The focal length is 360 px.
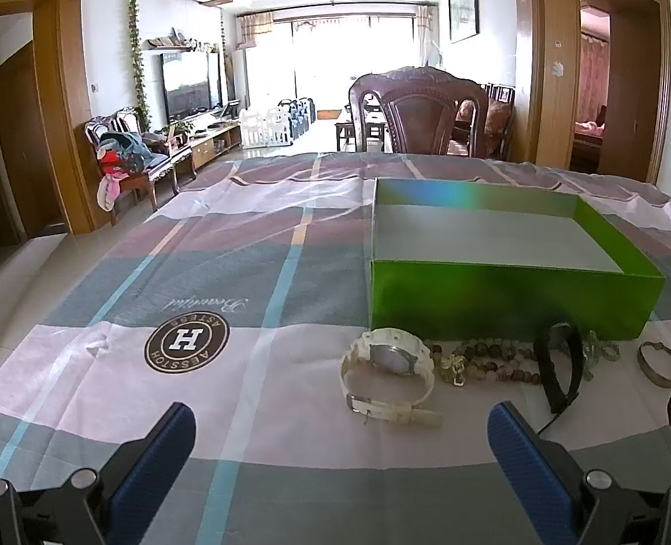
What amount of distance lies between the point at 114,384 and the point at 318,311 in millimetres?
193

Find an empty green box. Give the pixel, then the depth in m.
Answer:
[513,300], 0.246 m

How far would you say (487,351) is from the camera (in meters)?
0.256

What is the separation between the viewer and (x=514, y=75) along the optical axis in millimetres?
2204

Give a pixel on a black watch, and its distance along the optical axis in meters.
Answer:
(562, 364), 0.241 meters

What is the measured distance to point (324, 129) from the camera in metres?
4.956

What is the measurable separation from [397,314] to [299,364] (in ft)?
0.275

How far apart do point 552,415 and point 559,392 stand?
1.7 centimetres

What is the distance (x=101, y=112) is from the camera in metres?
2.609

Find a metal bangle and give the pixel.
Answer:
[659,364]

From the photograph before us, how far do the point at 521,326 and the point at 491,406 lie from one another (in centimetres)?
7.7

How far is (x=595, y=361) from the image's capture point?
9.20 inches

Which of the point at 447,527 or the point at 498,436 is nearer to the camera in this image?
the point at 498,436

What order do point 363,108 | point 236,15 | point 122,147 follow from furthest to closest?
point 236,15 > point 122,147 > point 363,108

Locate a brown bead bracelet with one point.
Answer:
(489,361)

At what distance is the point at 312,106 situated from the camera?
520.8cm

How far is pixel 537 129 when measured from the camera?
1.931m

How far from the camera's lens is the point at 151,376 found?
254mm

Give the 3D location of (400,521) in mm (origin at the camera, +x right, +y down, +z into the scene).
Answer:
(35, 133, 155)

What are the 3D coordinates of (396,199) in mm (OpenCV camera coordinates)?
(74, -89, 423)

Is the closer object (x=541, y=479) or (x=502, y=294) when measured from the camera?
(x=541, y=479)

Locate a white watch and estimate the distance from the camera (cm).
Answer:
(389, 372), 25.0 cm
